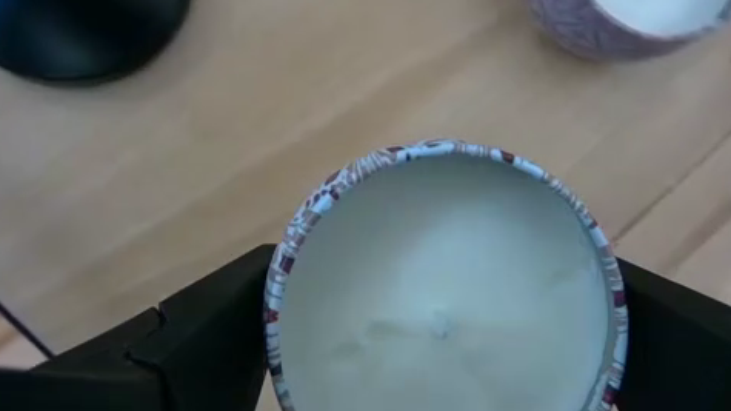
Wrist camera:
measured fingertip distance to the cup at (447,297) ... 0.8 inches
